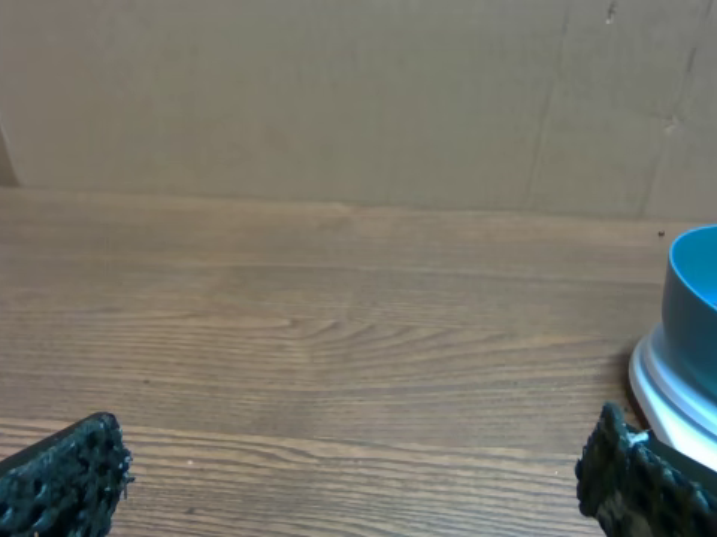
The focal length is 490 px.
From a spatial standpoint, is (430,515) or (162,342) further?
(162,342)

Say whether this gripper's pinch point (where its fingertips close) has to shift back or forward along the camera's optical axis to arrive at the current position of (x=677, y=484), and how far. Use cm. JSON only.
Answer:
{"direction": "back", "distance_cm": 2.5}

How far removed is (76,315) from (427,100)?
0.419 m

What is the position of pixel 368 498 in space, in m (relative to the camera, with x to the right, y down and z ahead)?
(0.005, 0.127, 0.265)

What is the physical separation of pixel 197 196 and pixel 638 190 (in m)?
0.553

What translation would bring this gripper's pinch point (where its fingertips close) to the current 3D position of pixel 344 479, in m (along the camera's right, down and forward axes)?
(-0.008, 0.086, 0.180)

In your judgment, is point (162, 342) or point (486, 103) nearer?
point (162, 342)

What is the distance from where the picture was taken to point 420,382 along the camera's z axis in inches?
13.48

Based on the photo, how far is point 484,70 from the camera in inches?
21.11

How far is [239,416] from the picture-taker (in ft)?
1.025

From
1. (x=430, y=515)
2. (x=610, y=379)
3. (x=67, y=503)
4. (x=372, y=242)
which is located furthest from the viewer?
(x=372, y=242)

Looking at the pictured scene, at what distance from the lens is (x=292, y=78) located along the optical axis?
55.5 centimetres

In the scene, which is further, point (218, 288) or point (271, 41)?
point (271, 41)

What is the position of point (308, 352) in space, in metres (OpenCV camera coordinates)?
(-0.038, 0.064, 0.369)

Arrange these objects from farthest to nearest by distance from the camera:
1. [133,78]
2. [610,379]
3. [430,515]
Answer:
[133,78] → [610,379] → [430,515]

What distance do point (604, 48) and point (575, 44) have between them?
0.102 feet

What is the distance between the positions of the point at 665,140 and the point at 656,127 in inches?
0.82

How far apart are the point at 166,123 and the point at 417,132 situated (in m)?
0.304

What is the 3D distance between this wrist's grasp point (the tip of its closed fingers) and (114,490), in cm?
4.8

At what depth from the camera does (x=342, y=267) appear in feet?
1.575

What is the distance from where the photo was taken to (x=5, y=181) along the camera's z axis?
646 millimetres

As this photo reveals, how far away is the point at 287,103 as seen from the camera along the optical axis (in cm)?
56.9

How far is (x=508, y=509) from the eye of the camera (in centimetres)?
26.0

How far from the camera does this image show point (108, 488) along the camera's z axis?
0.091 meters

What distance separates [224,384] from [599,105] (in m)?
0.498

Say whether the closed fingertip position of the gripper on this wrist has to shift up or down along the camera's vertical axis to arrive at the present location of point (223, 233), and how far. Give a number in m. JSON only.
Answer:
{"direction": "up", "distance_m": 0.073}

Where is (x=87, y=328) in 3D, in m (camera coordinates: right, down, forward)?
(-0.216, 0.048, 0.386)
